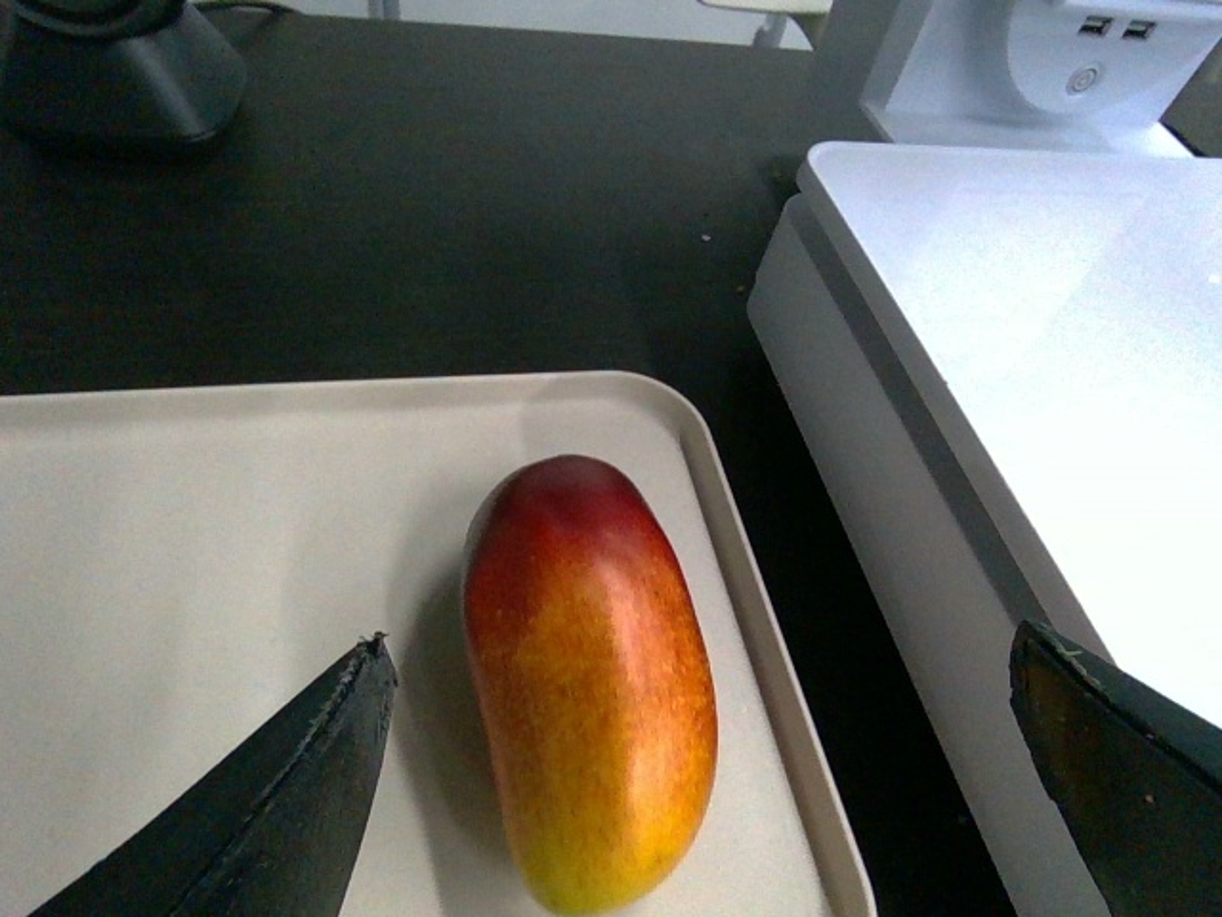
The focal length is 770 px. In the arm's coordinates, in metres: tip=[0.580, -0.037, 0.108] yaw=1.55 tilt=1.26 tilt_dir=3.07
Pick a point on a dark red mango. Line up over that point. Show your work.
Dark red mango: at (589, 681)
Going straight down, the gripper lands at: (613, 838)
Error right in the image ≈ -0.007 m
Error up in the image ≈ 0.029 m
Image right, in the arm's axes = (cos(yaw), sin(yaw)) = (cos(1.55), sin(1.55)) = (0.021, 1.000)
Image up, in the arm's axes = (-sin(yaw), cos(yaw)) = (-1.000, 0.021)
Move = error right * image right + error up * image up = -0.007 * (0.021, 1.000) + 0.029 * (-1.000, 0.021) = (-0.029, -0.006) m
Goal = tip + move = (0.580, -0.037) + (-0.029, -0.006) = (0.551, -0.043) m
Distance to move = sqrt((-0.029)^2 + (-0.006)^2) = 0.030 m
Lined up before moving (within 0.02 m)? 0.030 >= 0.02, so no
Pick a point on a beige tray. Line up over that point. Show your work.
Beige tray: at (174, 537)
Going straight down, the gripper lands at: (613, 838)
Error right in the image ≈ -0.132 m
Error up in the image ≈ 0.094 m
Image right, in the arm's axes = (cos(yaw), sin(yaw)) = (cos(1.55), sin(1.55)) = (0.021, 1.000)
Image up, in the arm's axes = (-sin(yaw), cos(yaw)) = (-1.000, 0.021)
Move = error right * image right + error up * image up = -0.132 * (0.021, 1.000) + 0.094 * (-1.000, 0.021) = (-0.097, -0.130) m
Goal = tip + move = (0.580, -0.037) + (-0.097, -0.130) = (0.483, -0.167) m
Distance to move = sqrt((-0.097)^2 + (-0.130)^2) = 0.162 m
Lined up before moving (within 0.02 m)? 0.162 >= 0.02, so no
